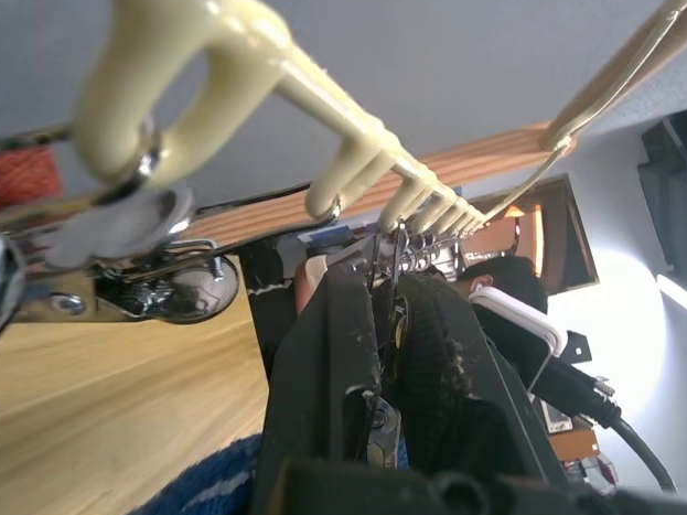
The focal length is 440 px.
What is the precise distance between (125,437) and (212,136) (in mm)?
338

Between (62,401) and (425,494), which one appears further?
(62,401)

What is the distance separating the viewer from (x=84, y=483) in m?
0.290

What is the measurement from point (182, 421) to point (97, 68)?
1.276 ft

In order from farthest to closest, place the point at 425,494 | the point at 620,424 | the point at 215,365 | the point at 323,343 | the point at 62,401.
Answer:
1. the point at 215,365
2. the point at 62,401
3. the point at 620,424
4. the point at 323,343
5. the point at 425,494

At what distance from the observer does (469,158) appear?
1.270 ft

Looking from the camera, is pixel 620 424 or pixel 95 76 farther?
pixel 620 424

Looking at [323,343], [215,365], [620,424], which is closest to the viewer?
[323,343]

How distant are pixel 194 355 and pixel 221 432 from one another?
0.276 feet

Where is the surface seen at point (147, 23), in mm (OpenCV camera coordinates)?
(-25, -29, 54)

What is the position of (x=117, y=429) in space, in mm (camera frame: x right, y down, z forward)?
(-173, 132, 329)

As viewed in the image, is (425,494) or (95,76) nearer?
(425,494)

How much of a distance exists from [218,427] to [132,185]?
0.414m

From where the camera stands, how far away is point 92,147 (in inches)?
3.05

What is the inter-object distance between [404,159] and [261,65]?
37 mm

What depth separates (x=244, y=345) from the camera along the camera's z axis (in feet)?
1.757

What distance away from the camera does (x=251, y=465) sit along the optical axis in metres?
0.063

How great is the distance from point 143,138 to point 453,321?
0.065 m

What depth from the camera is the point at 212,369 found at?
0.462 metres

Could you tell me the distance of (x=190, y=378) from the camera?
426 mm

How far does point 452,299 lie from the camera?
80 millimetres

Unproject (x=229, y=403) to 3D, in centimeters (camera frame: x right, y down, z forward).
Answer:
(-12.4, 16.0, 47.4)

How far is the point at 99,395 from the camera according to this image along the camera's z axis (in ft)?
1.060
